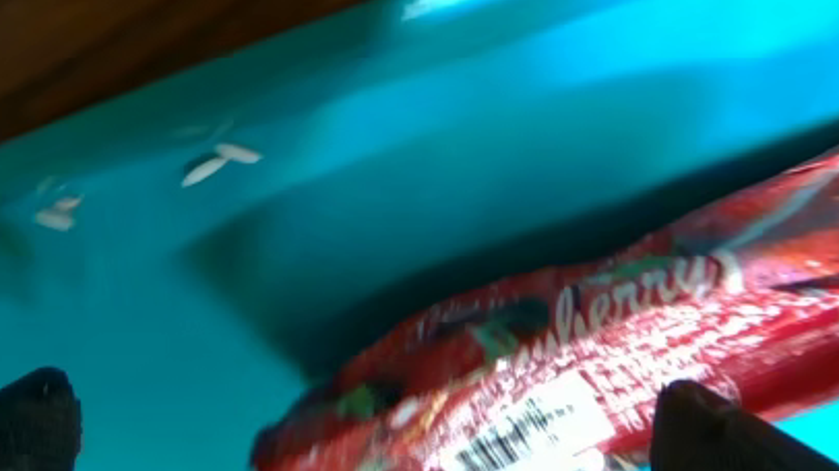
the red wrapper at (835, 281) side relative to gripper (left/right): right
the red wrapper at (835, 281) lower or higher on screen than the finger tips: higher
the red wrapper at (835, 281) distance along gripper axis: 0.01 m
